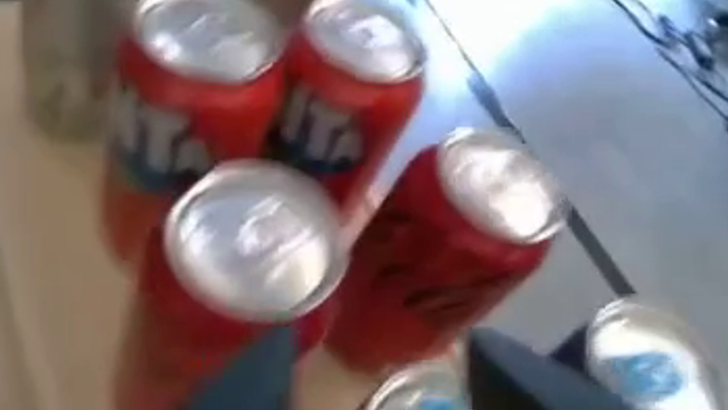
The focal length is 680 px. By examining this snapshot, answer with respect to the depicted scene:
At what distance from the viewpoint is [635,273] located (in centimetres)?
190.6

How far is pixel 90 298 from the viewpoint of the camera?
0.978 ft

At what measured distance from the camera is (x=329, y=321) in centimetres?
20.3

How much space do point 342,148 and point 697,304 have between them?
1.916m

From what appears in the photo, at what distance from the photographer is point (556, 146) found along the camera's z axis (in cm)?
215.0

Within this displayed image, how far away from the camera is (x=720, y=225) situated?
221.0 cm

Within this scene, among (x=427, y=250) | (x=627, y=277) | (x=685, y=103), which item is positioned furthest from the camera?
(x=685, y=103)

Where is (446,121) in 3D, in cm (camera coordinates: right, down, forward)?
(24.1, -24.5, 202.7)

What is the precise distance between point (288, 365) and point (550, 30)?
8.888 feet

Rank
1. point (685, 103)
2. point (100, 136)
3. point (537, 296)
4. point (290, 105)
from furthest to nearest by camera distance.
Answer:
1. point (685, 103)
2. point (537, 296)
3. point (100, 136)
4. point (290, 105)

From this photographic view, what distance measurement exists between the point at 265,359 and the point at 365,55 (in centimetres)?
20.8

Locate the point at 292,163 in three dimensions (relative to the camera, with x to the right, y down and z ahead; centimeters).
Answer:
(-3.2, -1.8, 30.0)

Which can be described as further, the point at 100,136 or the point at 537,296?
the point at 537,296

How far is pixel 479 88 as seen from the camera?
220.2cm

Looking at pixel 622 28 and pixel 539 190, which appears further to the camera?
pixel 622 28

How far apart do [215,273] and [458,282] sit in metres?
0.104

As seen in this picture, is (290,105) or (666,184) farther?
(666,184)

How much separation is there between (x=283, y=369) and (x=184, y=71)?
0.567ft

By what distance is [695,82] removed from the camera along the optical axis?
9.160ft

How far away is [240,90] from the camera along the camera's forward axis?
0.801ft

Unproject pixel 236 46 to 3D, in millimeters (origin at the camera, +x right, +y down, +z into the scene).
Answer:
(-48, -59, 251)

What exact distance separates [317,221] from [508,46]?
234.7 cm

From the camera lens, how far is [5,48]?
37.0 cm
